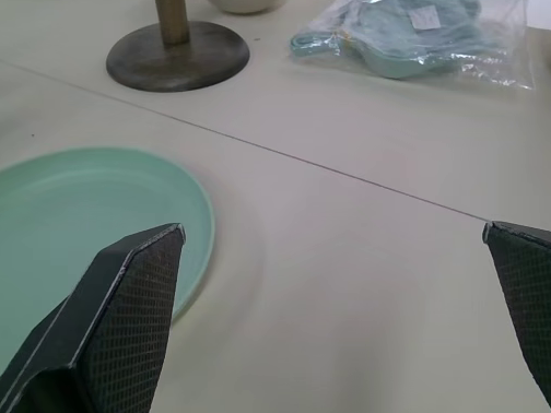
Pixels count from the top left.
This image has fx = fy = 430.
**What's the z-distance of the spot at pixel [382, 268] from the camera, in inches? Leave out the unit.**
11.1

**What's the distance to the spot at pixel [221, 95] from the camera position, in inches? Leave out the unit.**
17.3

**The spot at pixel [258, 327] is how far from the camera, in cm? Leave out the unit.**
24.4

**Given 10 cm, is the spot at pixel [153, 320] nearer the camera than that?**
yes

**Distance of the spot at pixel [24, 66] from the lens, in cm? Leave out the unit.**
48.3

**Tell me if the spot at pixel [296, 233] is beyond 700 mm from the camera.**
no

